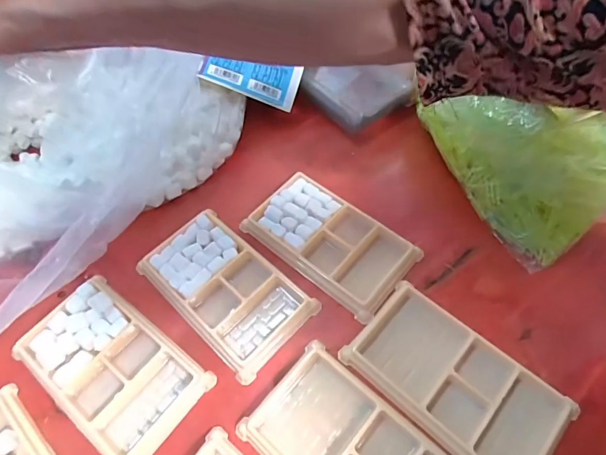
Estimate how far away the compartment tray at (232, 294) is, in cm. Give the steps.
Endpoints: (172, 234), (283, 345)
True size ≈ 12.4 cm
Apparent size = sqrt((283 - 172)^2 + (345 - 234)^2) = 157 px
Focal length ≈ 400 px
Depth = focal length * true size / apparent size = 400 * 12.4 / 157 = 31.6 cm
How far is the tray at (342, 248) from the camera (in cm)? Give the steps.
Endpoints: (271, 194), (393, 290)
True size ≈ 13.0 cm
Apparent size = sqrt((393 - 271)^2 + (290 - 194)^2) = 155 px
Depth = focal length * true size / apparent size = 400 * 13.0 / 155 = 33.5 cm
